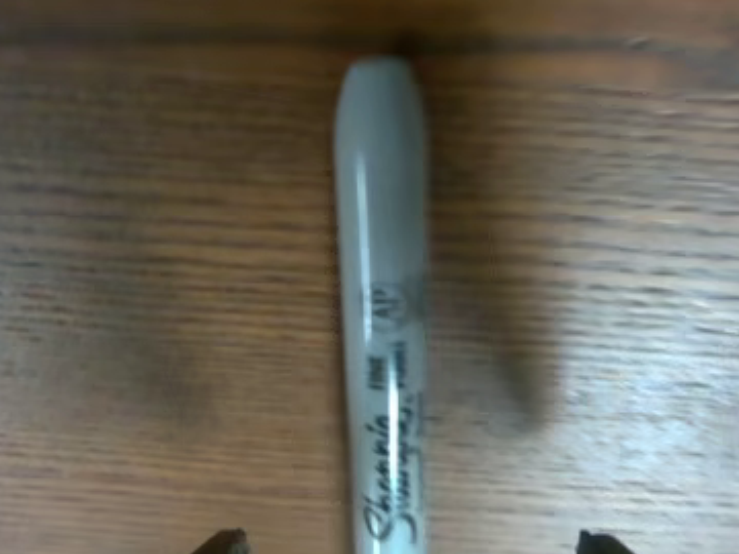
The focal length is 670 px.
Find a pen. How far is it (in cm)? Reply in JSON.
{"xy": [378, 109], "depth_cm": 7.7}
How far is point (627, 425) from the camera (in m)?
0.107
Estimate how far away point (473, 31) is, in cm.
7.9
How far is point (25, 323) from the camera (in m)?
0.101
